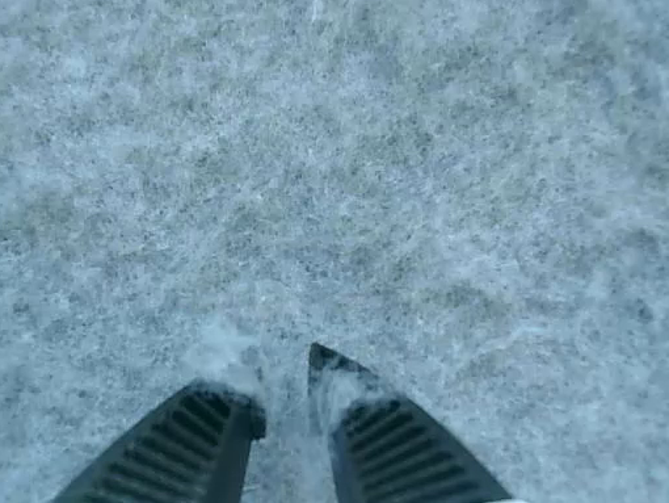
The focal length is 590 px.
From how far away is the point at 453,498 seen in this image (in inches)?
3.38

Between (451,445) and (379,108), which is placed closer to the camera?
(451,445)

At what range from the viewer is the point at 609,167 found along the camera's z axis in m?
0.137

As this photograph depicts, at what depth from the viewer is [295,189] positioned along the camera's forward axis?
0.139m

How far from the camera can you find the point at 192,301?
0.136 m

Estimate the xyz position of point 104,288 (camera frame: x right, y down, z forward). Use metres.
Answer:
(-0.055, 0.009, 0.138)

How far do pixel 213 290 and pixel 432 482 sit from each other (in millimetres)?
68

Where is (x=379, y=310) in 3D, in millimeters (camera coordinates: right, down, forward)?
(10, 13, 135)

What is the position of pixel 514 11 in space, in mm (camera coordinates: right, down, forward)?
(41, -55, 142)

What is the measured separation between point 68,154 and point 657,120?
13.7cm

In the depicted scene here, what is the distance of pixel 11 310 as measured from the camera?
0.453 feet

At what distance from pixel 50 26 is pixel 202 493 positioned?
121 millimetres

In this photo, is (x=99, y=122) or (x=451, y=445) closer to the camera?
(x=451, y=445)

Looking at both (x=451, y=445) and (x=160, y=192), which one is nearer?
(x=451, y=445)

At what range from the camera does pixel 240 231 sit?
0.138 m

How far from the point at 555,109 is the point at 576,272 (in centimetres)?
3.7

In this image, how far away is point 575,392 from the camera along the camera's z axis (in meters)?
0.131

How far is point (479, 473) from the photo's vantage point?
0.091 meters

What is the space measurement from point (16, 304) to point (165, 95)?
62mm

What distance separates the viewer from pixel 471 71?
0.141 meters
